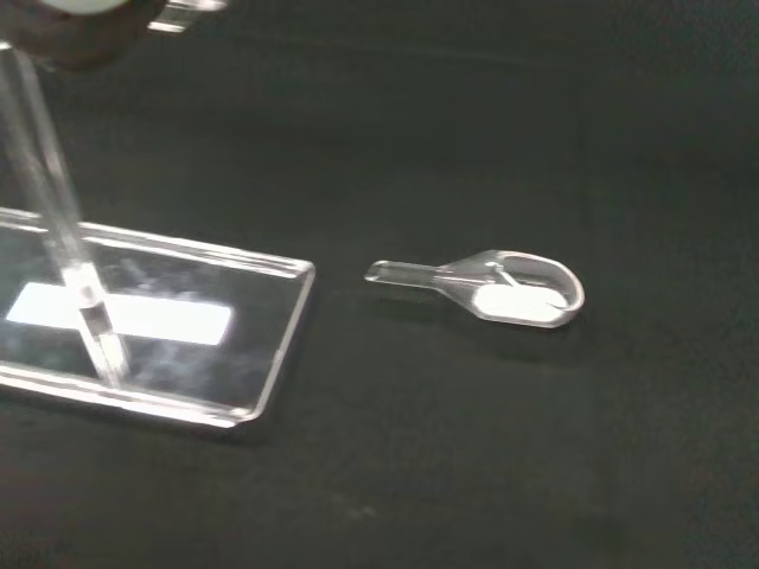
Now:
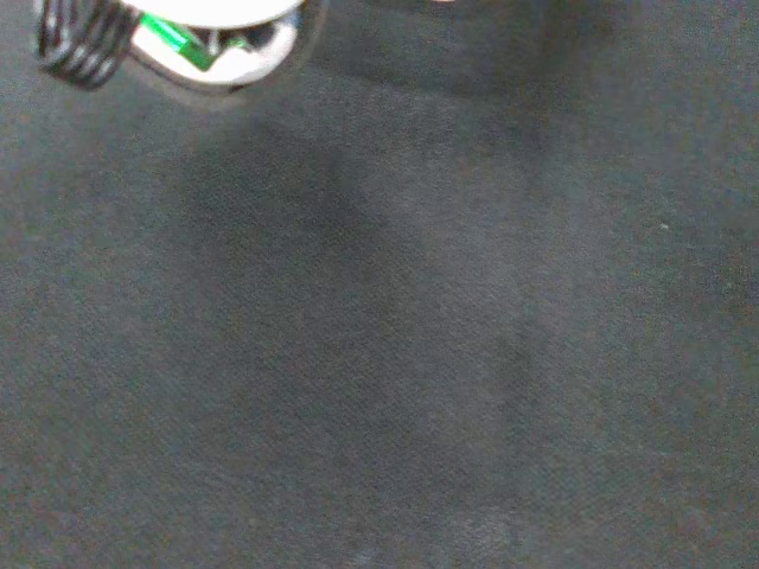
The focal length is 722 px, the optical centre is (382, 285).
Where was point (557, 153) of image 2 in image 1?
[610, 383]
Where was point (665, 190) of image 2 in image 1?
[659, 396]
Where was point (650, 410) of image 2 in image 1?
[666, 484]
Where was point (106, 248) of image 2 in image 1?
[440, 430]
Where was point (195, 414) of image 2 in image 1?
[489, 490]
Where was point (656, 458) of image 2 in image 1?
[671, 501]
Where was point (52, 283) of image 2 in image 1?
[424, 444]
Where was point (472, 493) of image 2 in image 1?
[601, 517]
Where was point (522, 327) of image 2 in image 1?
[609, 454]
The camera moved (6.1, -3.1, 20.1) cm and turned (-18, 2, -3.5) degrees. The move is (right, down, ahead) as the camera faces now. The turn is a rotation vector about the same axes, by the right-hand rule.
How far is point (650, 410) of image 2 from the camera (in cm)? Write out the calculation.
Match in image 1: (666, 484)
Lens distortion: small
With the camera's turn undone = (666, 484) rotated by (18, -2, 3.5) degrees = (622, 267)
Parallax in y = 267 − 410 = -143 px
Pixels from centre = 267 − 285 = -18 px
Depth = (focal length × move down − pixels from centre × move ahead) ÷ parallax = (722 × (-3.1) − (-18) × 20.1) ÷ (-143) = (-2238.2 − (-361.8)) ÷ (-143) = -1876.4 ÷ (-143) = 13.1 cm
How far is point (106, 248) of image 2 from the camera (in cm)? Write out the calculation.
Match in image 1: (440, 430)
Lens distortion: small
With the camera's turn undone = (440, 430) rotated by (18, -2, 3.5) degrees = (412, 203)
Parallax in x = 412 − 106 = 306 px
Pixels from centre = 412 − 382 = 30 px
Depth = (focal length × move right − pixels from centre × move ahead) ÷ parallax = (722 × 6.1 − 30 × 20.1) ÷ 306 = (4404.2 − 603) ÷ 306 = 3801.2 ÷ 306 = 12.4 cm
